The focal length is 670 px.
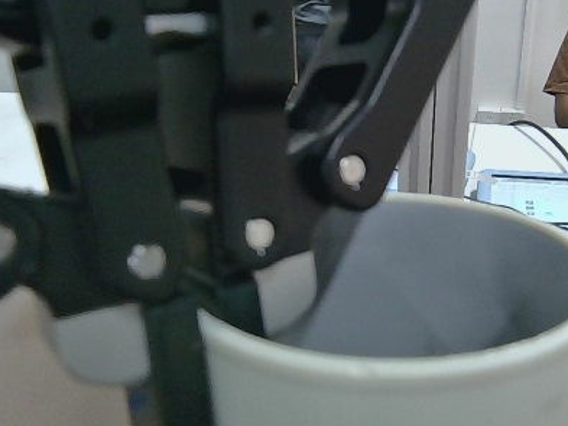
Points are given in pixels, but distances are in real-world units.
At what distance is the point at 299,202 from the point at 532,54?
2.48 metres

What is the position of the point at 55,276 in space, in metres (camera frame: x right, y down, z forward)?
(-0.032, 0.009, 0.098)

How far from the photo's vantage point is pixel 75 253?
9.8 cm

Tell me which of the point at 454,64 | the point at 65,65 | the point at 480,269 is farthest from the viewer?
the point at 454,64

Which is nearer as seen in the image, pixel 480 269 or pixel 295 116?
pixel 295 116

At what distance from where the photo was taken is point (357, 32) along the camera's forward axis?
124 millimetres

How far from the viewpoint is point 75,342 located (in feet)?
0.33

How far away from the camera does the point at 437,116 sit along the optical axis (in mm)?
581

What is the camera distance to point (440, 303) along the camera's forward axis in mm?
171

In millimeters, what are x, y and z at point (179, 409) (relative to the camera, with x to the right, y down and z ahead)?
(-16, 31, 109)

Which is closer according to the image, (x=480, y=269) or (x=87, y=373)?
(x=87, y=373)

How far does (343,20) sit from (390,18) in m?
0.01

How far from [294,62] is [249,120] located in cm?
1.1

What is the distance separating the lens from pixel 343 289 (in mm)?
171

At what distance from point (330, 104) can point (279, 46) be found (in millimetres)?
25

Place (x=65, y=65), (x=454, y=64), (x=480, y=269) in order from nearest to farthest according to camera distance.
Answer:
(x=65, y=65), (x=480, y=269), (x=454, y=64)

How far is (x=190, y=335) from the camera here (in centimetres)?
10.6

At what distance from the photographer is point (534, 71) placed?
2.38 meters

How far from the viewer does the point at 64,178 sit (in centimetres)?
9.8

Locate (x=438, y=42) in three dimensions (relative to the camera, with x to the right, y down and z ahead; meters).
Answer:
(0.028, -0.031, 0.118)

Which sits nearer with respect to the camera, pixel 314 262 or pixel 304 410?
pixel 304 410

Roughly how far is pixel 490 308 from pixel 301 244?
72 mm
